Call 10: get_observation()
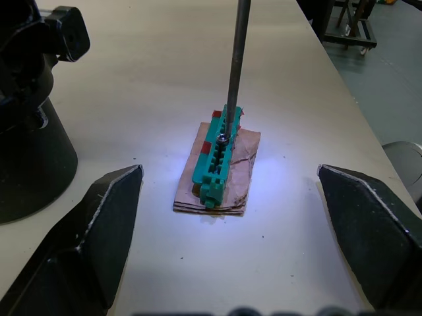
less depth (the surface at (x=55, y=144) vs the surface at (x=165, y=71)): the surface at (x=55, y=144)
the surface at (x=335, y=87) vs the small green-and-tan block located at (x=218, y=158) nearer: the small green-and-tan block located at (x=218, y=158)
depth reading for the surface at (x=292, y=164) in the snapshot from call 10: 115 mm
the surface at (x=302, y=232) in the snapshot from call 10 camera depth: 93 mm
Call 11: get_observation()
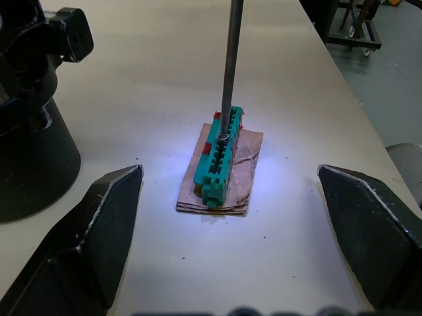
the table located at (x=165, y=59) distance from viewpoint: 179 mm
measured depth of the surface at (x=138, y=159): 116 mm
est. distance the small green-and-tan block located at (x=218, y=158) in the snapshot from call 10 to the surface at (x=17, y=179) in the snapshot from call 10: 70 mm
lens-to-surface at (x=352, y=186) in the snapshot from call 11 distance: 79 mm
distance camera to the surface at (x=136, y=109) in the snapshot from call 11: 140 mm
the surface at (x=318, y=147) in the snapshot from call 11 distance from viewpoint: 123 mm
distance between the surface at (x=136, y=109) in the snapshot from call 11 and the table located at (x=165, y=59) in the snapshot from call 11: 58 mm
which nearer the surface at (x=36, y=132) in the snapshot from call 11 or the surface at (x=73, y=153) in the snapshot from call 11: the surface at (x=36, y=132) in the snapshot from call 11
